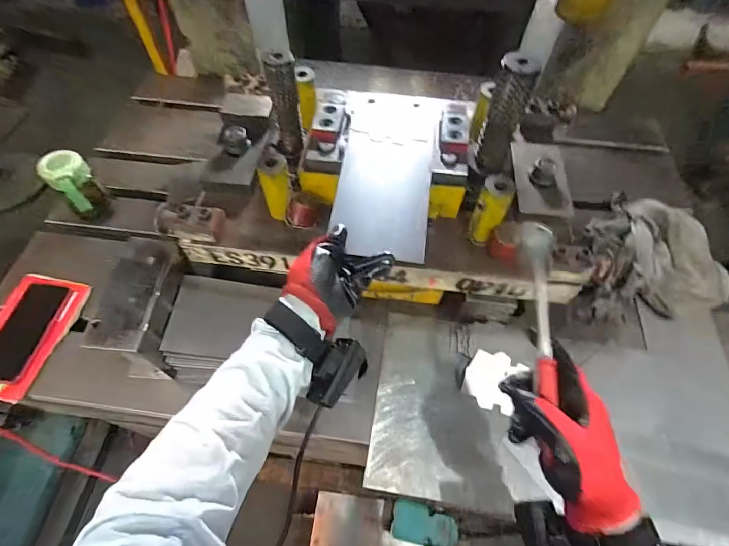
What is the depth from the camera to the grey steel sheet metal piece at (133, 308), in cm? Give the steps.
Edges: (166, 240), (166, 376)
Physical size parallel to the image plane ~ 19.9 cm
Size in the image = 376 - 240 = 136 px
Focal length ~ 390 px
Depth = focal length * physical size / size in the image = 390 * 19.9 / 136 = 57.1 cm
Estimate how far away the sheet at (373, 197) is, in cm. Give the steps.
Edges: (388, 141), (369, 255)
Physical size parallel to the image plane ~ 15.3 cm
Size in the image = sqrt((388 - 369)**2 + (255 - 141)**2) = 116 px
Depth = focal length * physical size / size in the image = 390 * 15.3 / 116 = 51.4 cm
